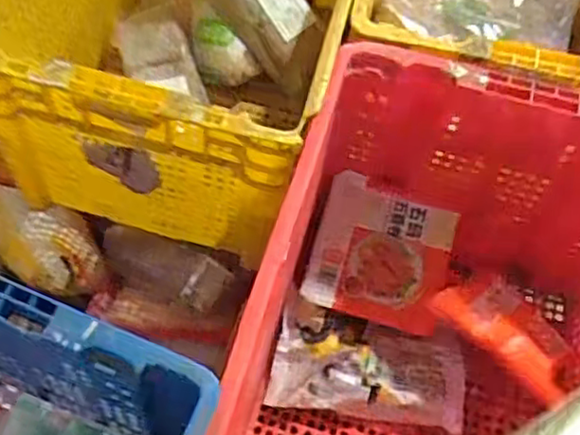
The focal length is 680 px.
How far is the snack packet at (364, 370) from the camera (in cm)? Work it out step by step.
Opposite edges: (274, 348), (466, 377)
Actual span ≈ 23.0 cm
Apparent span = √((466 − 274)² + (377 − 348)²) = 194 px
Distance from the camera = focal length × actual span / apparent span = 680 × 23.0 / 194 = 80.6 cm
